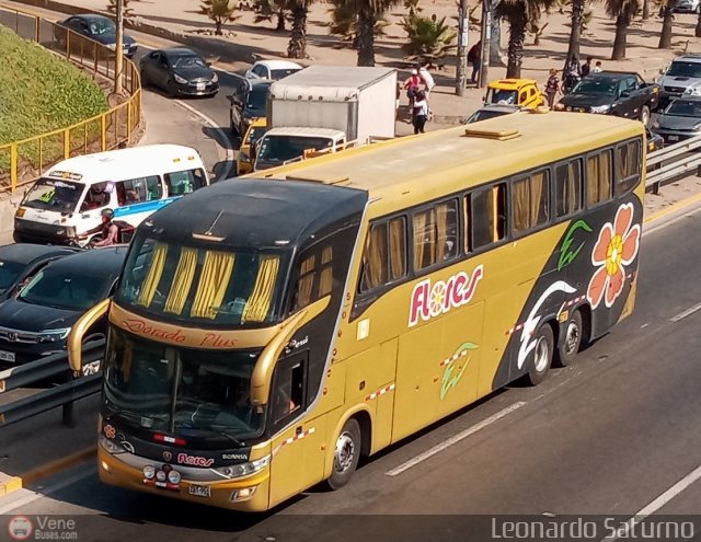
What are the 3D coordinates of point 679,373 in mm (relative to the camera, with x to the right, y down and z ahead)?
(4534, 1418, 18250)

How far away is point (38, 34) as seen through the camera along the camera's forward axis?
45375mm

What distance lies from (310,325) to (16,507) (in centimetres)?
353

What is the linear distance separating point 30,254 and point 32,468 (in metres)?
6.74

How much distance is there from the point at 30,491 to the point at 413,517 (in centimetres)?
399

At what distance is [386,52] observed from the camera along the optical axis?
54.7 meters

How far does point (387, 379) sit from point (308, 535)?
212 centimetres

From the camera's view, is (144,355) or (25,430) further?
(25,430)

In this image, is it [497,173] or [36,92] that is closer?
[497,173]

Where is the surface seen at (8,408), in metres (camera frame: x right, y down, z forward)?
(-3.69, 1.49, 14.27)

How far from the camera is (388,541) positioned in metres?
12.8

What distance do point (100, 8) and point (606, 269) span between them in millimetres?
47221

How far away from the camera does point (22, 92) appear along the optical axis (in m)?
33.4

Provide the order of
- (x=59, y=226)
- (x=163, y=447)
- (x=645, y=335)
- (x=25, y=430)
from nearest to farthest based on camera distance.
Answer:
1. (x=163, y=447)
2. (x=25, y=430)
3. (x=645, y=335)
4. (x=59, y=226)

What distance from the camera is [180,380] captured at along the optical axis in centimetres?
1251

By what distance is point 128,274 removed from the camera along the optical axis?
1310 centimetres

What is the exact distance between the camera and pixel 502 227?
16219 mm

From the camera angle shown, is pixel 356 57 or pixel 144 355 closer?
pixel 144 355

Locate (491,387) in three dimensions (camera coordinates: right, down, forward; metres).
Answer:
(1.76, 1.45, 16.56)

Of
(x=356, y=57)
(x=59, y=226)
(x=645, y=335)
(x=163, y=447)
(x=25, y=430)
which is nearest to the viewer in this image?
(x=163, y=447)

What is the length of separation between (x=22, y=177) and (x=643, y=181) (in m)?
15.8

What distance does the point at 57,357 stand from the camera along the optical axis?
1528 centimetres

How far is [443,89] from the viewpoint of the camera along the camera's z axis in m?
46.7
